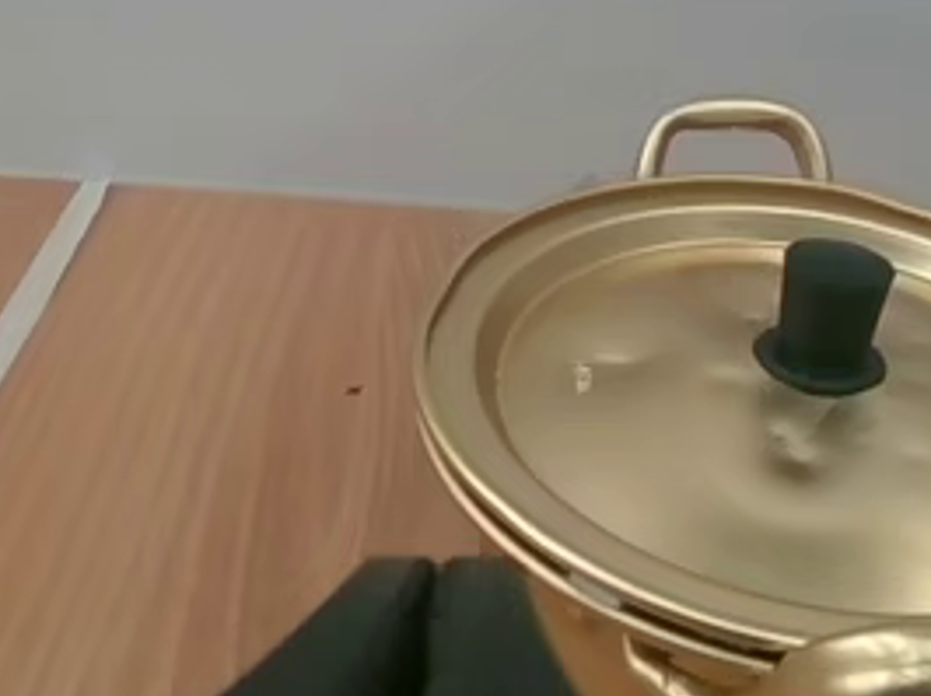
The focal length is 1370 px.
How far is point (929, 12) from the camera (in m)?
0.456
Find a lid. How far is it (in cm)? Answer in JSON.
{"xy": [785, 414], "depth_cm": 26.6}
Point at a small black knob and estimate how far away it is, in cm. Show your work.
Location: (817, 351)
Endpoints: (815, 392), (831, 239)
Apparent size = √((831 − 815)² + (392 − 239)²) = 154 px
True size ≈ 3.1 cm
Depth = focal length × true size ÷ apparent size = 1370 × 3.1 ÷ 154 = 27.6 cm
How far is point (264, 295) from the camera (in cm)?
43.1
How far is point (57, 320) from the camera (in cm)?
40.7
